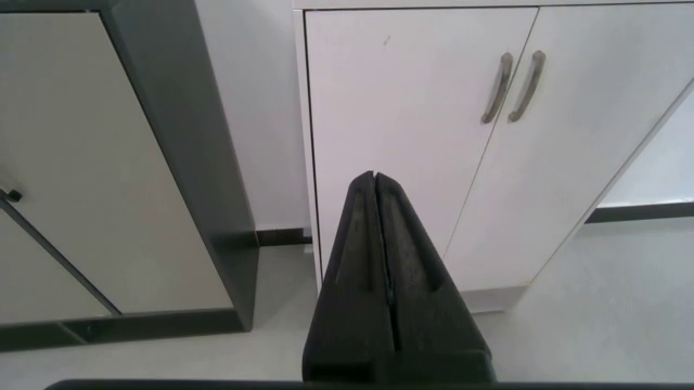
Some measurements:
Figure out whether the spot at pixel (330, 203) or the spot at pixel (669, 243) is nearer the camera.
=> the spot at pixel (330, 203)
how far between the spot at pixel (293, 281) and the spot at pixel (247, 327)
=> 163 millimeters
Straight-line distance, the spot at pixel (330, 203) to the spot at pixel (60, 111)?
=> 334 millimeters
depth from camera for the spot at pixel (64, 121)
=> 388 millimeters
Which is nearest the camera out of the spot at pixel (60, 111) and the spot at pixel (247, 327)?
=> the spot at pixel (60, 111)
